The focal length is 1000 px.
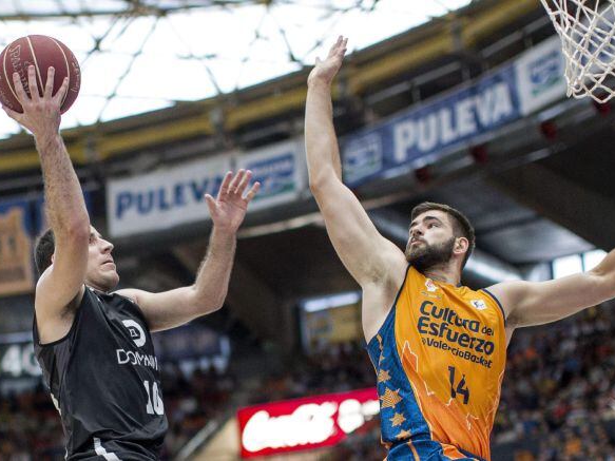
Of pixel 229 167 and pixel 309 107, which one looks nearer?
pixel 309 107

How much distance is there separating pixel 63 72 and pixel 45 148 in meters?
0.79

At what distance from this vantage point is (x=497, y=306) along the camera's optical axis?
4.29 m

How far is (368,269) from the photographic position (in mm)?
4193

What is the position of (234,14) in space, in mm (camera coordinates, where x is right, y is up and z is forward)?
(-1517, 4511, 20955)

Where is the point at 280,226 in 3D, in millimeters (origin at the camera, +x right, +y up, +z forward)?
(-596, 92, 21830)

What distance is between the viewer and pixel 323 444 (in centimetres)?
2372

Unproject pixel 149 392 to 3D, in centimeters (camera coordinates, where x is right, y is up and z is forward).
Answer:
(-69, -71, 442)

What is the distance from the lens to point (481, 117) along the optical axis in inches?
660

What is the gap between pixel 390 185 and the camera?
1922 cm

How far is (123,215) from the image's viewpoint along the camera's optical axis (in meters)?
21.3

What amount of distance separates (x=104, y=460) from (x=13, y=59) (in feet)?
6.16

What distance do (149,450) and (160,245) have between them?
17.4 m

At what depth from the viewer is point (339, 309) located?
3089 cm

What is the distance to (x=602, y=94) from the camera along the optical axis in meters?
14.7

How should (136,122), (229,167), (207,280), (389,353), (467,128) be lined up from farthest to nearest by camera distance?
(136,122), (229,167), (467,128), (207,280), (389,353)

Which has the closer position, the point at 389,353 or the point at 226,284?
the point at 389,353

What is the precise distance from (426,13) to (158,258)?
1119 centimetres

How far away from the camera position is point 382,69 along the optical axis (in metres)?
22.1

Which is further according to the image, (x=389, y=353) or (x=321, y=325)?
(x=321, y=325)

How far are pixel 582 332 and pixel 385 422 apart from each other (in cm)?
1918

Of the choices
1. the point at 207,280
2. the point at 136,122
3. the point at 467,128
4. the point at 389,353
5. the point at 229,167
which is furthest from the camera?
the point at 136,122

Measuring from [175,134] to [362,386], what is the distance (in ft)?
25.5
